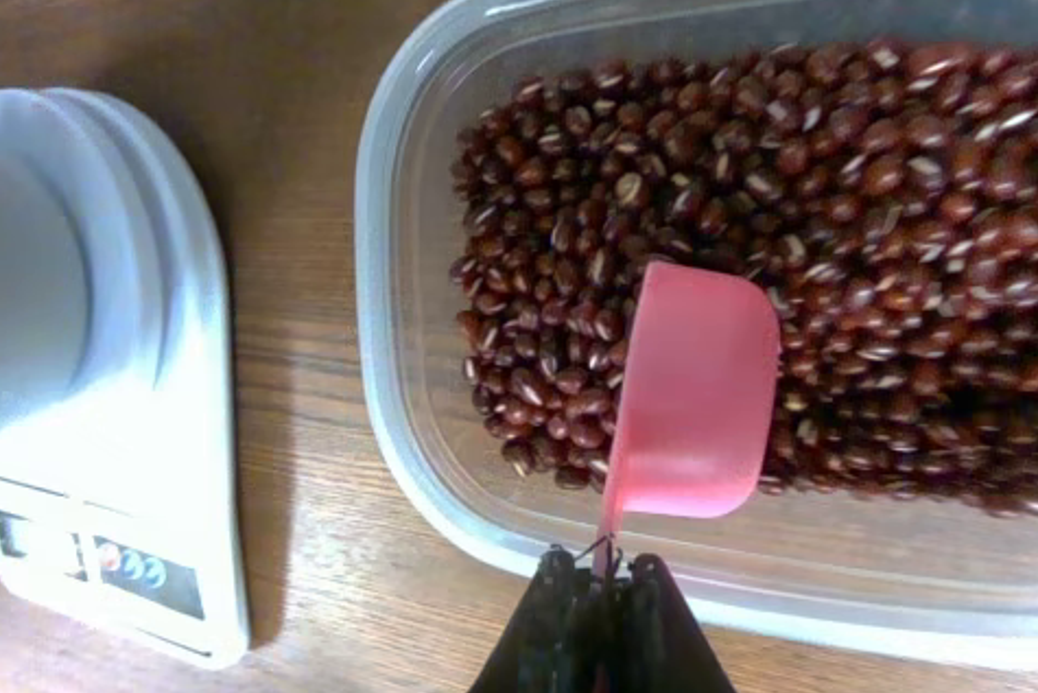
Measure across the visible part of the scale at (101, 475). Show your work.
True size ~ 22.0 cm
Edge pixels: (75, 91), (119, 633)
Size in the image = sqrt((119 - 75)**2 + (633 - 91)**2) = 544 px
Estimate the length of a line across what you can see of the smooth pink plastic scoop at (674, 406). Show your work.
True size ~ 2.5 cm
Edge pixels: (622, 398), (770, 423)
Size in the image = sqrt((770 - 622)**2 + (423 - 398)**2) = 150 px
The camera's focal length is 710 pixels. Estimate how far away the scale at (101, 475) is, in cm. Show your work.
Depth = focal length * true size / size in the image = 710 * 22.0 / 544 = 28.7 cm
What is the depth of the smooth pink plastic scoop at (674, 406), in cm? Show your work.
Depth = focal length * true size / size in the image = 710 * 2.5 / 150 = 11.8 cm
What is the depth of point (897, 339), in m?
0.136
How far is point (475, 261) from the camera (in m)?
0.161
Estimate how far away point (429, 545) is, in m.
0.244
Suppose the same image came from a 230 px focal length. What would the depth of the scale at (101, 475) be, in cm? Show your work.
Depth = focal length * true size / size in the image = 230 * 22.0 / 544 = 9.3 cm
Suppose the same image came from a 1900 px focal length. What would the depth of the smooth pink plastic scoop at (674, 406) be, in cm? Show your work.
Depth = focal length * true size / size in the image = 1900 * 2.5 / 150 = 31.7 cm
